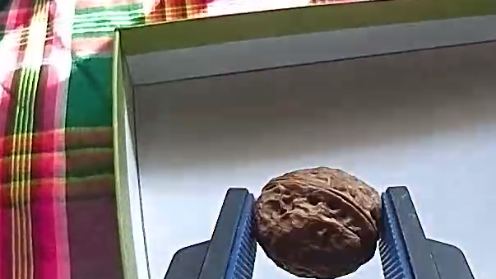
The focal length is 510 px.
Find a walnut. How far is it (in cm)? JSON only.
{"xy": [317, 218], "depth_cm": 10.6}
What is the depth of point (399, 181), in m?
0.191
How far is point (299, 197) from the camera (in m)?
0.111
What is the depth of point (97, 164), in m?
0.181
